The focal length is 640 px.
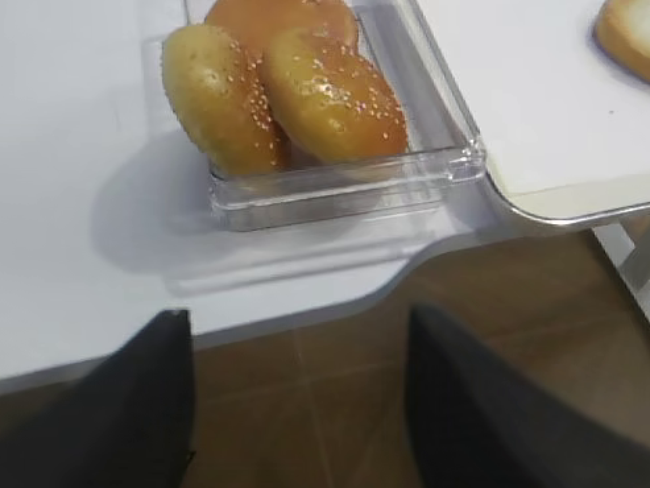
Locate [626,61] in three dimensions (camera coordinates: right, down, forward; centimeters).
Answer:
(18.8, -11.4, 41.4)

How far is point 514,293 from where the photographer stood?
3.944 ft

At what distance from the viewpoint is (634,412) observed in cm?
108.4

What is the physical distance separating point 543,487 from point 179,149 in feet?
1.105

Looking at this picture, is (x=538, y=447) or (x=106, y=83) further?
(x=106, y=83)

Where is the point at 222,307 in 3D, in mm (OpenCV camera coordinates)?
(-51, 32, 318)

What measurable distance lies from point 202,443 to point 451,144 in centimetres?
81.8

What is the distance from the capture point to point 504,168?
1.220 feet

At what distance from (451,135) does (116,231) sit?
0.618 ft

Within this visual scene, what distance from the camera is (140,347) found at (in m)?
0.099

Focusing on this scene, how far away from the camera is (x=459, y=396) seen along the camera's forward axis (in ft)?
0.300

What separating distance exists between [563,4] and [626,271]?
88.1 cm

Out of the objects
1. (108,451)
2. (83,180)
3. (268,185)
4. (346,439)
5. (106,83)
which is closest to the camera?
(108,451)

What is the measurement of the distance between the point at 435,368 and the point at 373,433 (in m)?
1.000

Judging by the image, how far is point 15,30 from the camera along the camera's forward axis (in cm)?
42.8

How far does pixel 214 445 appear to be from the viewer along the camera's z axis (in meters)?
1.034

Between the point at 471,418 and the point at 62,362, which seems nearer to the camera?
the point at 471,418

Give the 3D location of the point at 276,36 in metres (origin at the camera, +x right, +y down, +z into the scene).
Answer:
(-0.025, -0.108, 0.332)

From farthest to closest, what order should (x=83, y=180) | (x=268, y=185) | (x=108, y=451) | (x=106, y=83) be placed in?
(x=106, y=83) → (x=83, y=180) → (x=268, y=185) → (x=108, y=451)

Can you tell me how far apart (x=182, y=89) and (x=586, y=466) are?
25.3cm

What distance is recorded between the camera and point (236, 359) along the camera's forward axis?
111.4cm

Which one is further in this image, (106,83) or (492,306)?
(492,306)

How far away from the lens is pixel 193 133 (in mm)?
289
